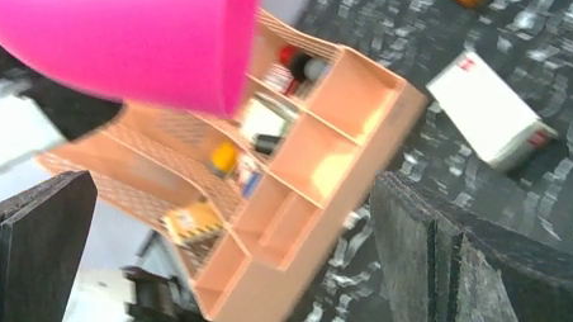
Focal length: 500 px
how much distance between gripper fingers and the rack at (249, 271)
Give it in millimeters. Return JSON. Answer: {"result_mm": 392}
